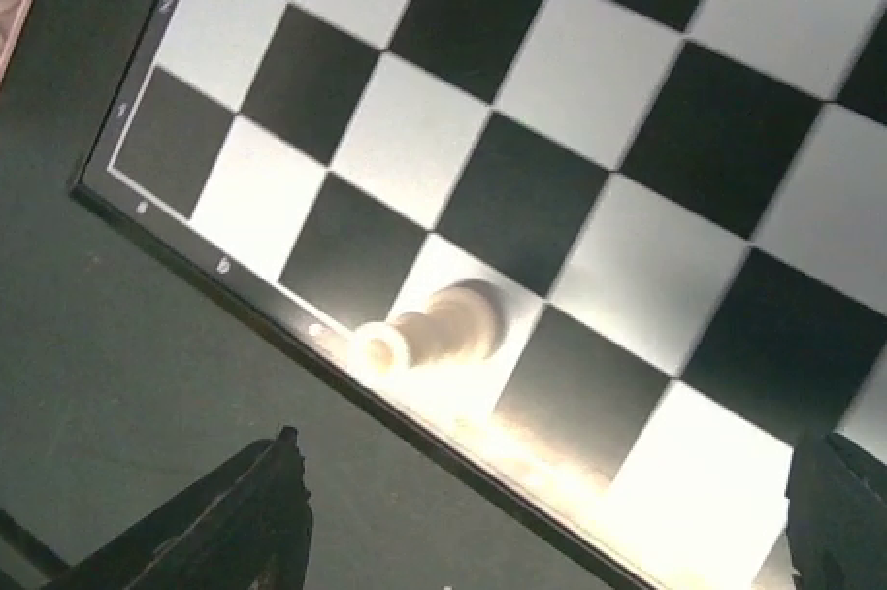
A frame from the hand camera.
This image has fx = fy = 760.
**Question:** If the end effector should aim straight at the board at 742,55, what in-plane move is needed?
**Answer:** right 3.9 centimetres and up 3.3 centimetres

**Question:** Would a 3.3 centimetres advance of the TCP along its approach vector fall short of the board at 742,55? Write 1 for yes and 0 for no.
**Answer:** 1

